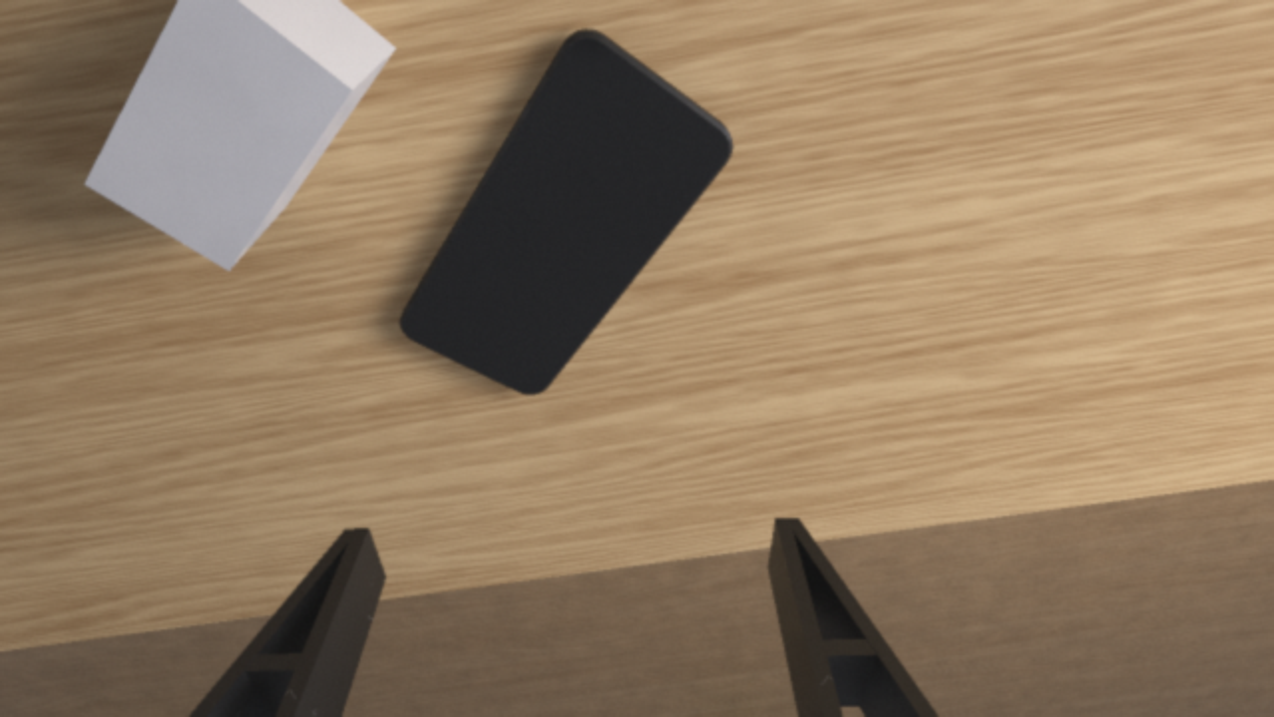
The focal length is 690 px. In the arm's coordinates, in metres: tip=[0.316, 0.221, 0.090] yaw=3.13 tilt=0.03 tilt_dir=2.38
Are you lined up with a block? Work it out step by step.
Block: pixel (235, 116)
Going straight down, the gripper lands at: (589, 159)
Error right in the image ~ -0.102 m
Error up in the image ~ 0.032 m
Image right, in the arm's axes = (cos(yaw), sin(yaw)) = (cos(3.13), sin(3.13)) = (-1.000, 0.012)
Image up, in the arm's axes = (-sin(yaw), cos(yaw)) = (-0.012, -1.000)
Move = error right * image right + error up * image up = -0.102 * (-1.000, 0.012) + 0.032 * (-0.012, -1.000) = (0.102, -0.033) m
New position = tip + move = (0.316, 0.221) + (0.102, -0.033) = (0.418, 0.188) m
Length of the move = sqrt(0.102**2 + (-0.033)**2) = 0.107 m
Lined up (within 0.02 m)? 0.107 >= 0.02, so no
